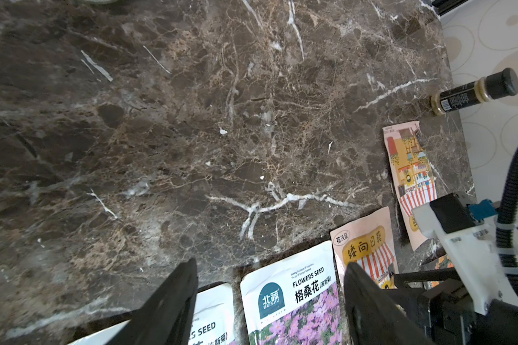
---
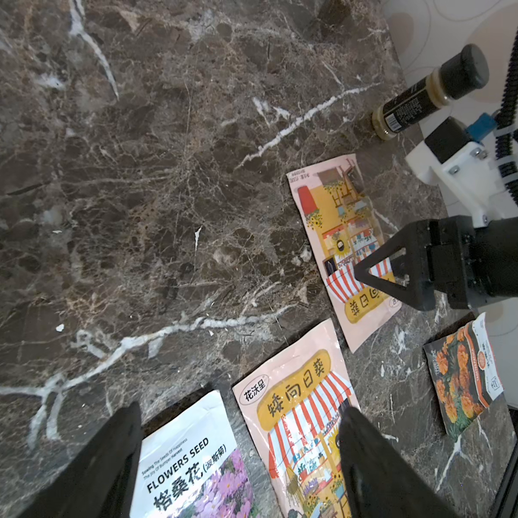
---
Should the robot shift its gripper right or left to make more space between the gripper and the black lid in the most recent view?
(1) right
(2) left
2
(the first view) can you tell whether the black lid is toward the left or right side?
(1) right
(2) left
1
